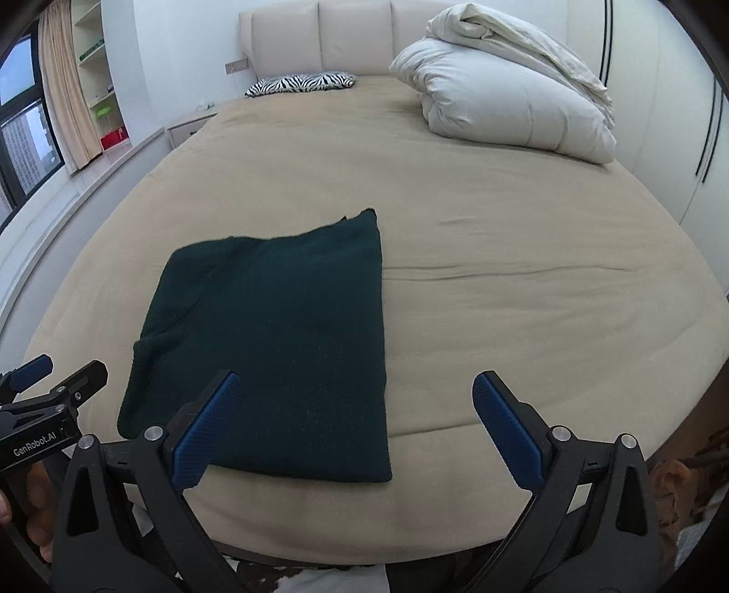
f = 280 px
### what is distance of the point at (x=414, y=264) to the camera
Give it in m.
About 0.314 m.

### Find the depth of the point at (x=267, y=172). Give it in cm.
48.6 cm or so.

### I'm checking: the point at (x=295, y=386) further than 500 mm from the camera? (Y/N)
N

